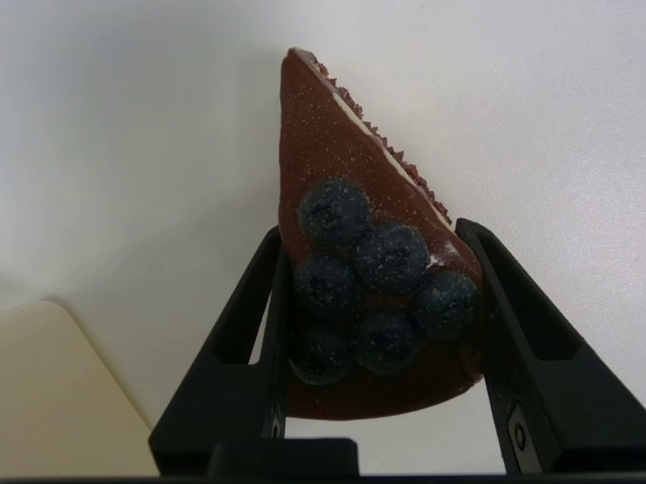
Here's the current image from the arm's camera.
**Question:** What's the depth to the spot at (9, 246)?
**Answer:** around 17.4 centimetres

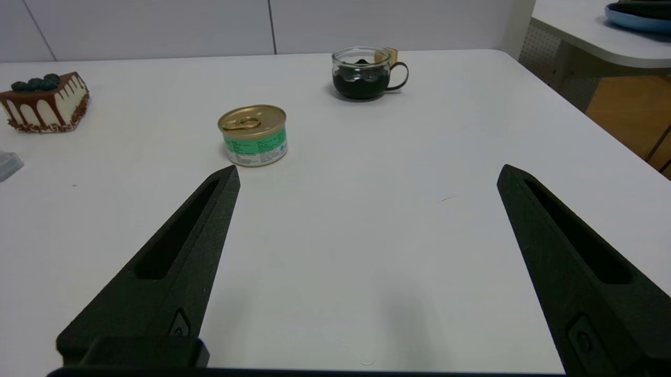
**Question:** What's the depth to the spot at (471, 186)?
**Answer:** around 30.8 centimetres

